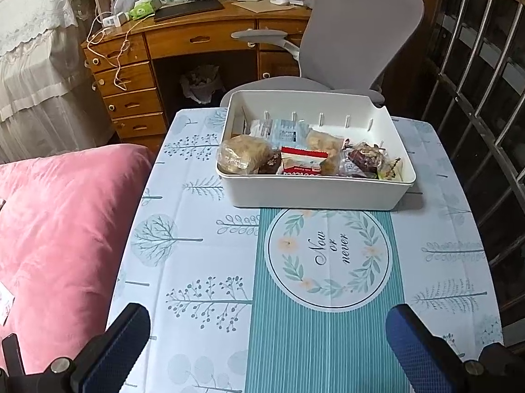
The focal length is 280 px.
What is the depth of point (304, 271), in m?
0.399
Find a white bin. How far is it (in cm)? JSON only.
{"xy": [343, 115], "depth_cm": 54.5}
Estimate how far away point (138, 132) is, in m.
1.401
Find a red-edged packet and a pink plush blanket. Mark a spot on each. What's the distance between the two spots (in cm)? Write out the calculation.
Red-edged packet: pixel (298, 161), depth ~ 39.7 cm
Pink plush blanket: pixel (54, 243), depth ~ 56.2 cm
Difference in the image plane ~ 58.9 cm
Depth difference = 56.2 - 39.7 = 16.5 cm
Total distance = sqrt(difference in the image plane**2 + depth difference**2) = sqrt(58.9**2 + 16.5**2) = 61.2 cm
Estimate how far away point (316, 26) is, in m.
0.828
